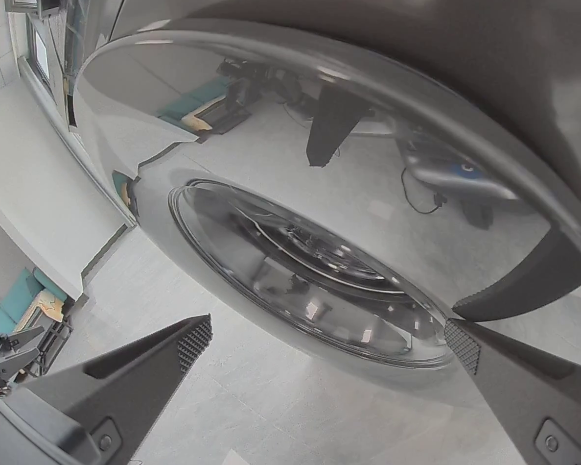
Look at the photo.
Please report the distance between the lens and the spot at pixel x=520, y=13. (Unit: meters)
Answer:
0.027
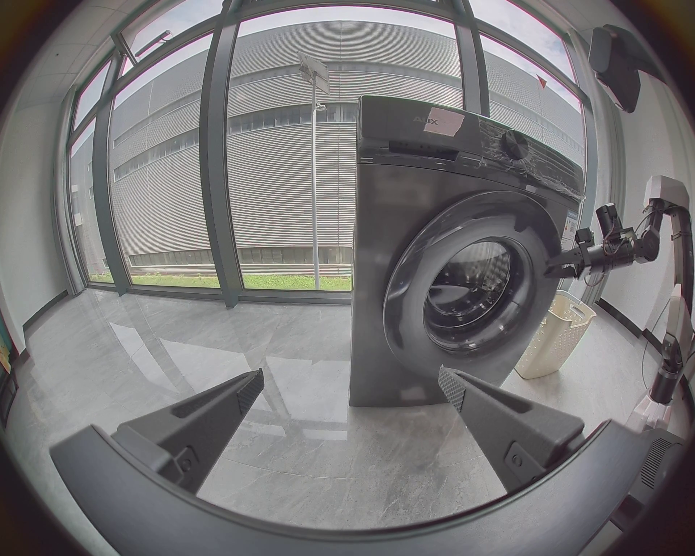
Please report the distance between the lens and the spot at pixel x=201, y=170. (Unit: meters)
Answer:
0.769
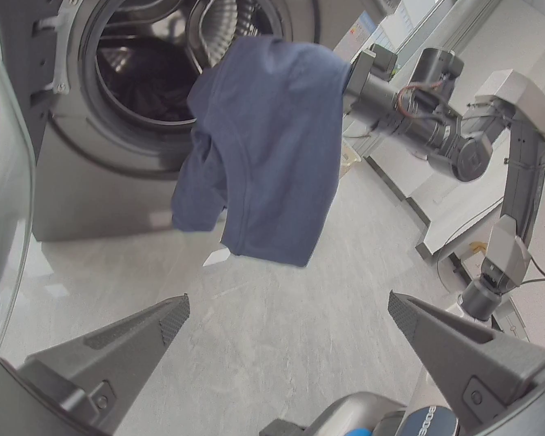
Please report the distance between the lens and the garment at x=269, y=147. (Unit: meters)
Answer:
0.206
